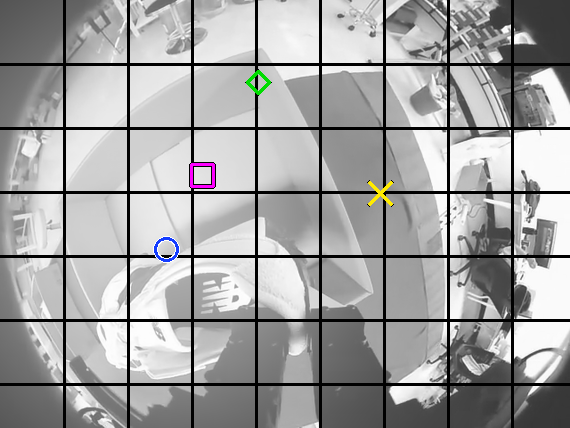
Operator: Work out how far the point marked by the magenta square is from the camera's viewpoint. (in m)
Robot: 0.260
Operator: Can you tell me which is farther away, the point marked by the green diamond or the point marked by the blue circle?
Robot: point marked by the blue circle
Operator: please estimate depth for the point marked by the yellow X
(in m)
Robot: 0.330
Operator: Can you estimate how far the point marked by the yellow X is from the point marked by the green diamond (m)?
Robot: 0.281
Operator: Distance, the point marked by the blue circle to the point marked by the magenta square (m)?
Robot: 0.140
